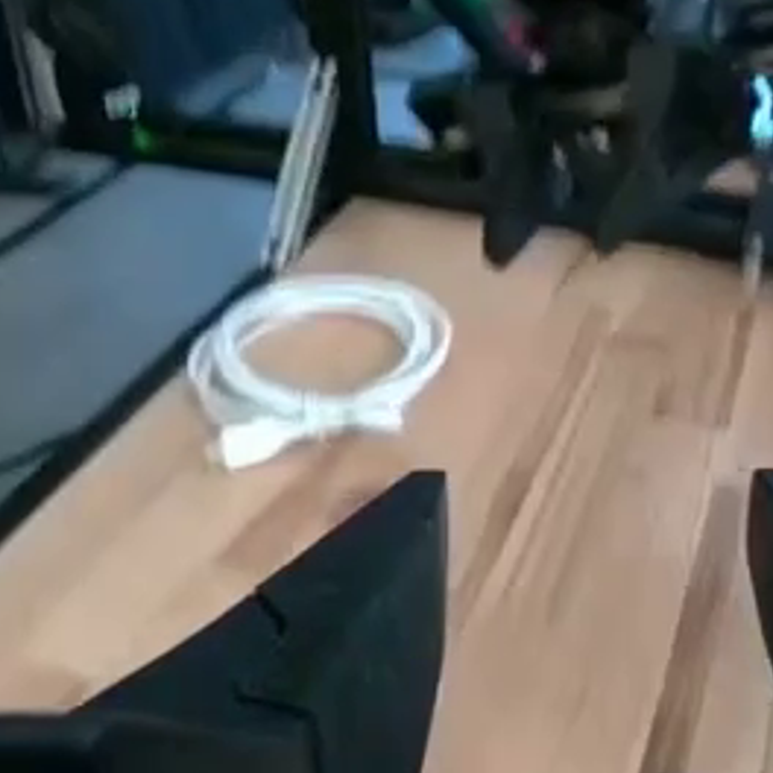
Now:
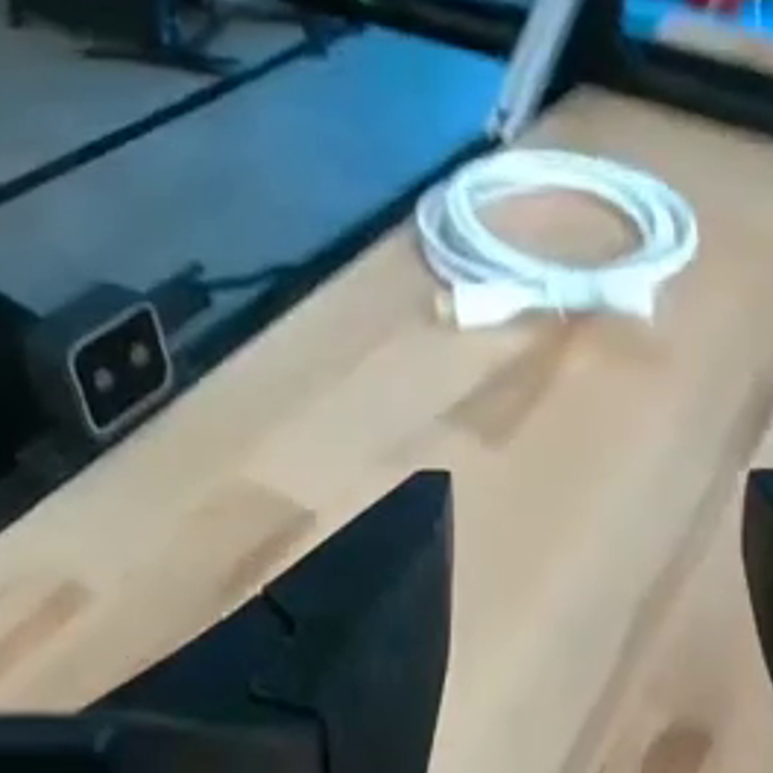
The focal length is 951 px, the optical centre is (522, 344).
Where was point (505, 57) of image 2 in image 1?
[274, 183]
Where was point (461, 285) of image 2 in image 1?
[229, 428]
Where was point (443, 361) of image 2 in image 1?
[215, 505]
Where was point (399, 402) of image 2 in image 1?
[173, 554]
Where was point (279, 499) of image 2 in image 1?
[61, 672]
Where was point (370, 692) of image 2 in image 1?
on the gripper
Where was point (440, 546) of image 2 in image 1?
on the gripper
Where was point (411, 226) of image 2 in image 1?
[183, 376]
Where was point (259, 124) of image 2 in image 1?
[103, 242]
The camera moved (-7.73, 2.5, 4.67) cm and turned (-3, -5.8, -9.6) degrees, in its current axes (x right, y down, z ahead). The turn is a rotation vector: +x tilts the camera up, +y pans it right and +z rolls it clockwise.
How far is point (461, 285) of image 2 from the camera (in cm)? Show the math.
Same point in image 1: (229, 428)
Lens distortion: small
With the camera's turn undone = (229, 428) rotated by (3, 5.8, 9.6) degrees = (326, 336)
Disparity in x = 326 - 461 = -135 px
Pixels from centre = 326 - 522 = -196 px
Depth = (focal length * move right - pixels from centre * move ahead) / disparity = (951 * (-7.73) - (-196) * 4.67) / (-135) = (-7351.23 - (-915.32)) / (-135) = -6435.91 / (-135) = 47.7 cm
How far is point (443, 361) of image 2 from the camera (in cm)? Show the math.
Same point in image 1: (215, 505)
Lens distortion: small
With the camera's turn undone = (215, 505) rotated by (3, 5.8, 9.6) degrees = (302, 407)
Disparity in x = 302 - 443 = -141 px
Pixels from centre = 302 - 522 = -220 px
Depth = (focal length * move right - pixels from centre * move ahead) / disparity = (951 * (-7.73) - (-220) * 4.67) / (-141) = (-7351.23 - (-1027.4)) / (-141) = -6323.83 / (-141) = 44.8 cm
